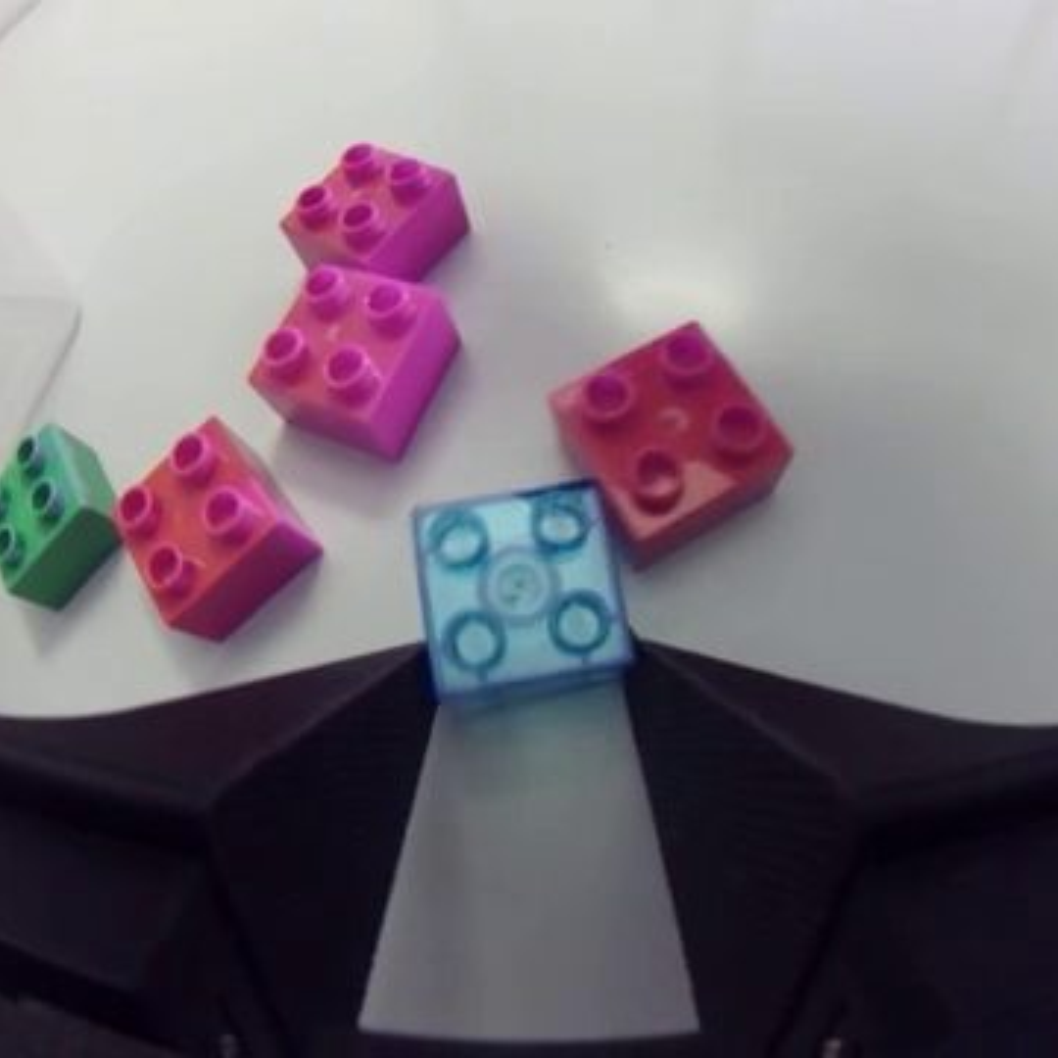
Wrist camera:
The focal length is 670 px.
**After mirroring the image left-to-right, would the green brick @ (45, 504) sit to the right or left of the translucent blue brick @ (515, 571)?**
right

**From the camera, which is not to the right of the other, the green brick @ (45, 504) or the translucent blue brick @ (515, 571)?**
the green brick

